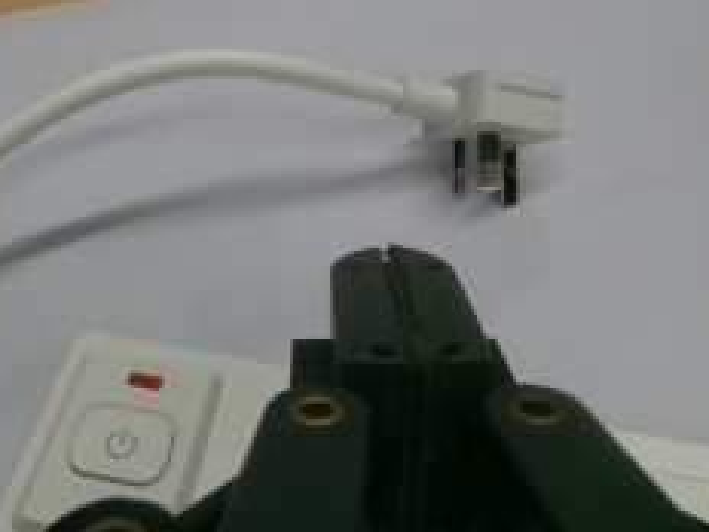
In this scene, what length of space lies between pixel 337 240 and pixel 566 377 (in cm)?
7.4

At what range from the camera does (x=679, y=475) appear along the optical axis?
0.455 ft

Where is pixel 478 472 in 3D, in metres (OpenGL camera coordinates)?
(0.014, -0.023, -0.075)

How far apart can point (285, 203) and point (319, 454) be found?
146mm

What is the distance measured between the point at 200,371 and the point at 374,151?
0.115m

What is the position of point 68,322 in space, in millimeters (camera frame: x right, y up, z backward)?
(-74, -15, -167)

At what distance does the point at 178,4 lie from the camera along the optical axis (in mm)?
264

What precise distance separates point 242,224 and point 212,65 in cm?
4.8

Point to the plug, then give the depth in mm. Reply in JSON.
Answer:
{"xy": [490, 114], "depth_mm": 193}

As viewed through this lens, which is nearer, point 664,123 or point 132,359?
point 132,359

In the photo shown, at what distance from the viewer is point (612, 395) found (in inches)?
7.02

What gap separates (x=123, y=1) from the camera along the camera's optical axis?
0.853ft

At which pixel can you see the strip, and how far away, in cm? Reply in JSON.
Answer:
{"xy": [129, 435], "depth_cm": 12.3}

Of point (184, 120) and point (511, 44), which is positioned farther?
point (511, 44)

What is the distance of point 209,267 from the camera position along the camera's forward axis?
0.607 ft

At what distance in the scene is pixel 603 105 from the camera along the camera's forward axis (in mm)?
261

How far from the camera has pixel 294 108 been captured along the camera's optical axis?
23.3 cm

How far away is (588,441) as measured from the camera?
6.7cm

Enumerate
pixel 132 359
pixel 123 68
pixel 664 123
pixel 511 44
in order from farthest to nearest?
pixel 511 44, pixel 664 123, pixel 123 68, pixel 132 359
